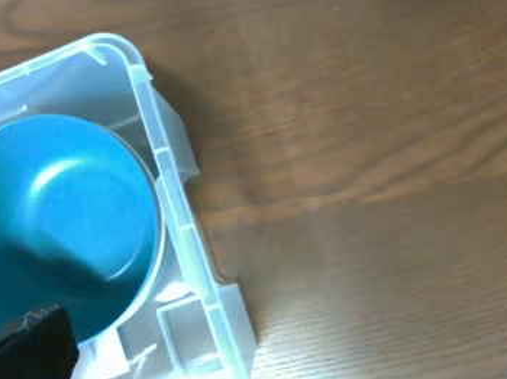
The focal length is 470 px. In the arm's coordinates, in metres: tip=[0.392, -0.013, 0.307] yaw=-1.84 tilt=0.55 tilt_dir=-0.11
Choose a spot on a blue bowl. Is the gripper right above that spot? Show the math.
Blue bowl: at (49, 226)
Going straight down, the gripper lands at: (327, 257)
Gap right in the image ≈ -0.233 m
Gap up in the image ≈ 0.024 m
Image right, in the arm's axes = (cos(yaw), sin(yaw)) = (cos(-1.84), sin(-1.84)) = (-0.266, -0.964)
Image up, in the arm's axes = (-sin(yaw), cos(yaw)) = (0.964, -0.266)
Move = gap right × image right + gap up × image up = -0.233 × (-0.266, -0.964) + 0.024 × (0.964, -0.266) = (0.085, 0.218) m
New position = tip + move = (0.392, -0.013) + (0.085, 0.218) = (0.477, 0.205) m
Length of the move = √(0.085² + 0.218²) = 0.234 m
Lined up (within 0.02 m)? 0.234 ≥ 0.02, so no
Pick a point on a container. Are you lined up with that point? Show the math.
Container: at (187, 334)
Going straight down, the gripper lands at: (327, 257)
Gap right in the image ≈ -0.122 m
Gap up in the image ≈ -0.069 m
Image right, in the arm's axes = (cos(yaw), sin(yaw)) = (cos(-1.84), sin(-1.84)) = (-0.266, -0.964)
Image up, in the arm's axes = (-sin(yaw), cos(yaw)) = (0.964, -0.266)
Move = gap right × image right + gap up × image up = -0.122 × (-0.266, -0.964) + (-0.069) × (0.964, -0.266) = (-0.034, 0.136) m
New position = tip + move = (0.392, -0.013) + (-0.034, 0.136) = (0.358, 0.123) m
Length of the move = √((-0.034)² + 0.136²) = 0.140 m
Lined up (within 0.02 m)? 0.140 ≥ 0.02, so no
